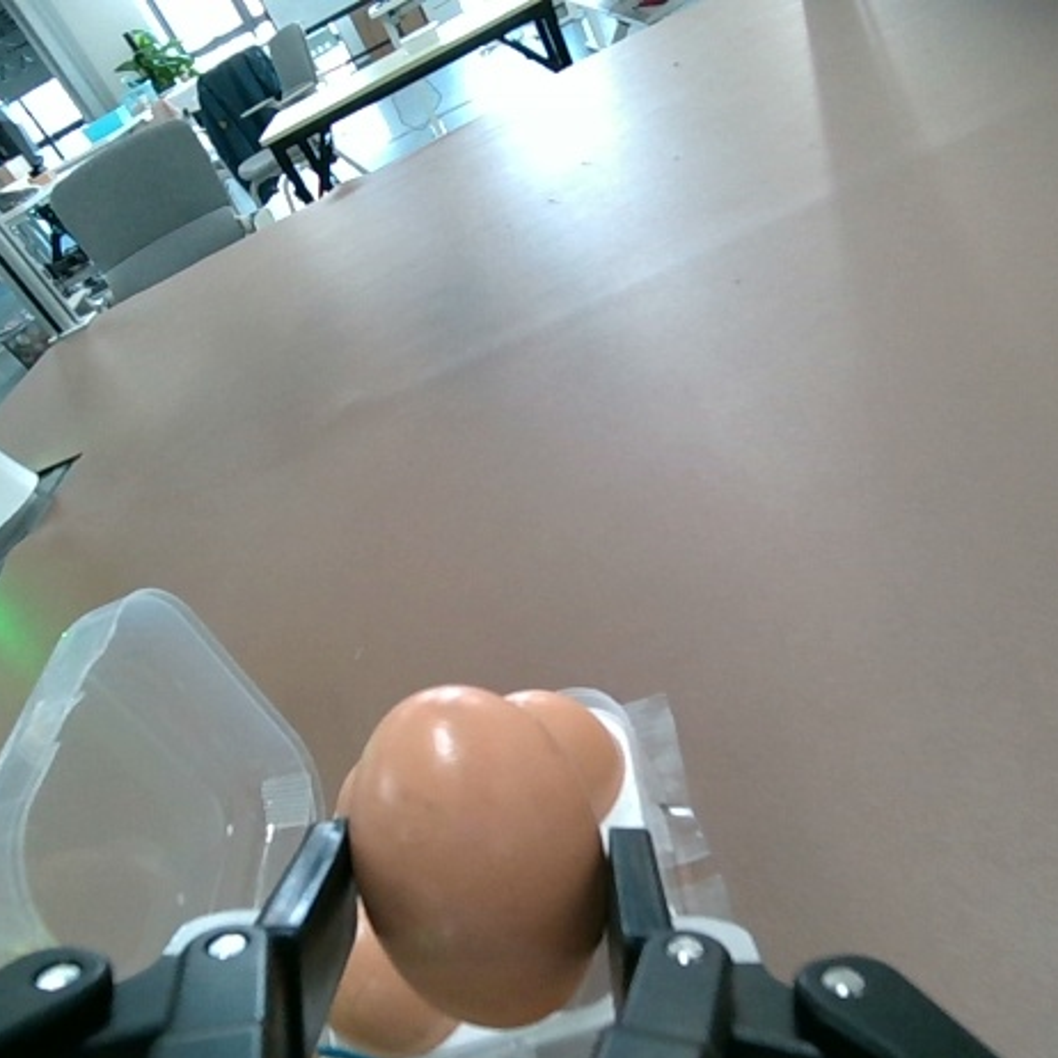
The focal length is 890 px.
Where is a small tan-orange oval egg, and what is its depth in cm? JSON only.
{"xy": [587, 743], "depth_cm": 23.8}
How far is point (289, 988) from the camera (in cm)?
12.0
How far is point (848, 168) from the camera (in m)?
0.57
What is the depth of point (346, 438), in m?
0.58
